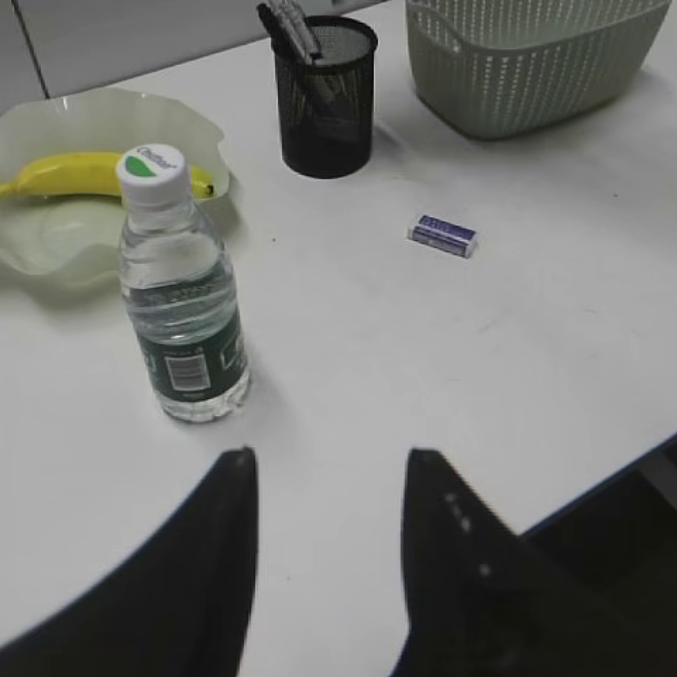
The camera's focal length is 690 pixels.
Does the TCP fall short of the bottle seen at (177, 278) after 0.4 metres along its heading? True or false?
false
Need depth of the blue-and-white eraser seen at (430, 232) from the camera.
0.512 metres
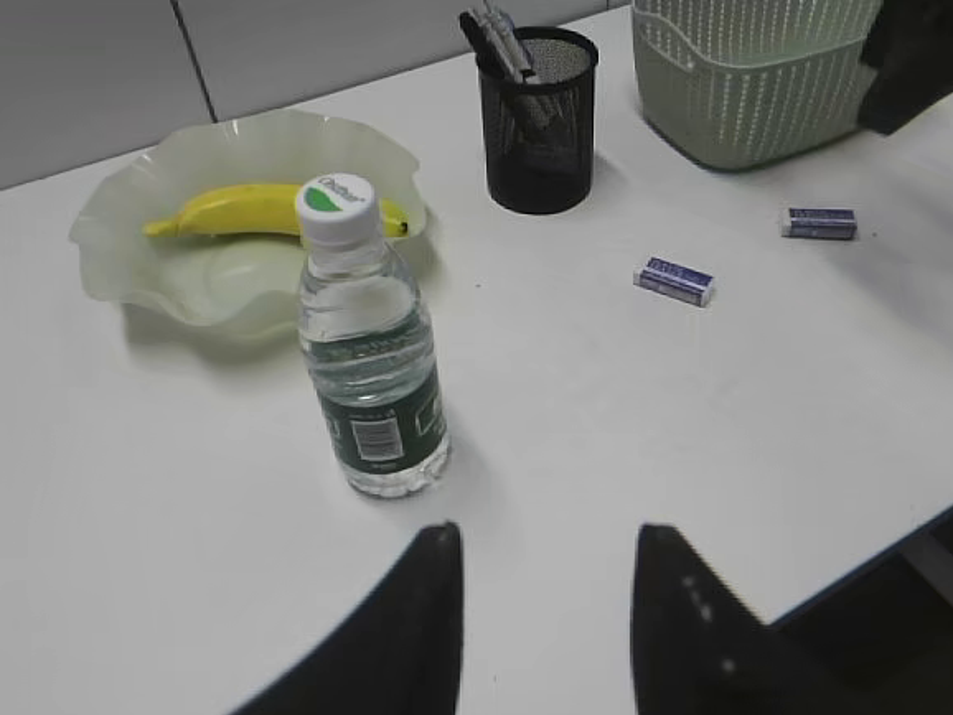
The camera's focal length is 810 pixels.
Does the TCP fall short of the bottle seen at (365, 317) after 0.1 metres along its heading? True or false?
true
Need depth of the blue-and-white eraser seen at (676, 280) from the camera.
0.511 metres
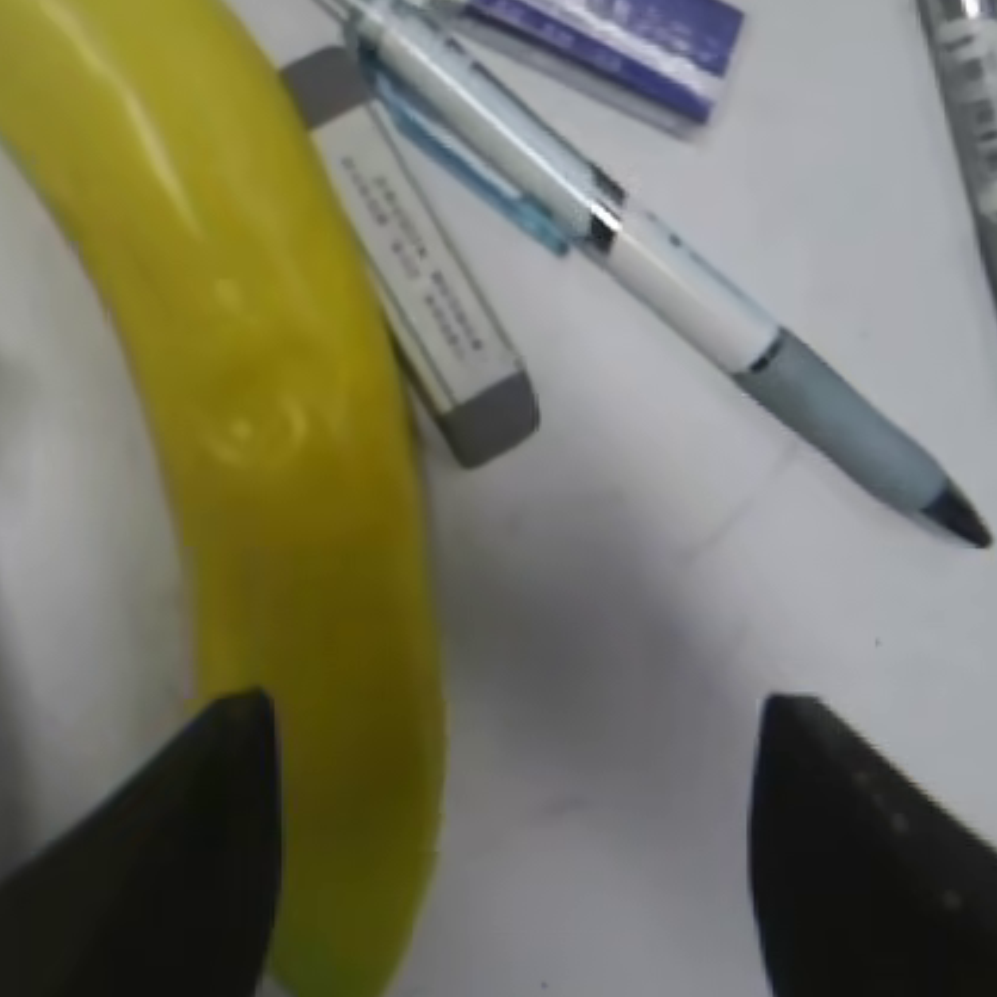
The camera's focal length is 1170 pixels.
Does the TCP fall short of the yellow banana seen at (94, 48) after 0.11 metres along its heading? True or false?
false
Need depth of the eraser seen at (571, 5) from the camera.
0.182 metres
